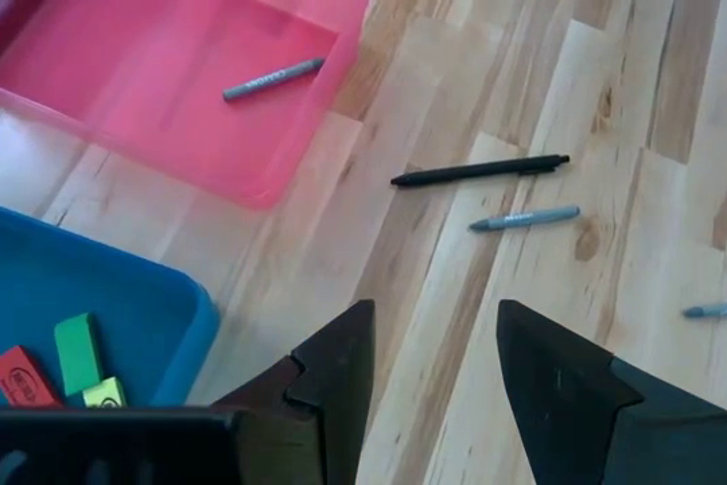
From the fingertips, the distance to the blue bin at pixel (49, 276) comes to 0.31 m.
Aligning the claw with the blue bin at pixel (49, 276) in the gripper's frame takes 0.25 m to the left and 0.06 m down.
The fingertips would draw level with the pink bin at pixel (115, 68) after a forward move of 0.27 m.
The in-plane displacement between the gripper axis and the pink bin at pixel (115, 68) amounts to 0.24 m to the left and 0.07 m up.
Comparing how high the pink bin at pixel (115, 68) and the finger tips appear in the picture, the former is higher.
